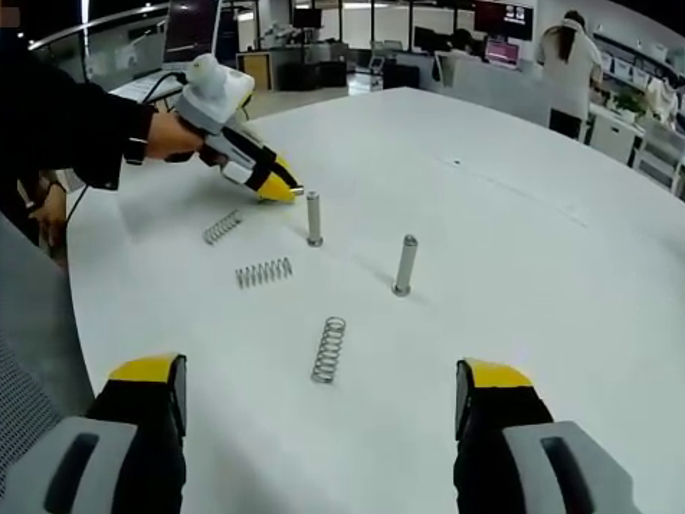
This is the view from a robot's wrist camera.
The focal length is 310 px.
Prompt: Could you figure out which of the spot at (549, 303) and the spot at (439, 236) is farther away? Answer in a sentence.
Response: Of the spot at (549, 303) and the spot at (439, 236), the one farther from the camera is the spot at (439, 236).

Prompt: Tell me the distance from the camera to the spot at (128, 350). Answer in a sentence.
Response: The range from the camera to the spot at (128, 350) is 204 mm.

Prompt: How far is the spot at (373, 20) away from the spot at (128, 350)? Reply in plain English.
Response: Straight-line distance, the spot at (373, 20) to the spot at (128, 350): 6626 mm.

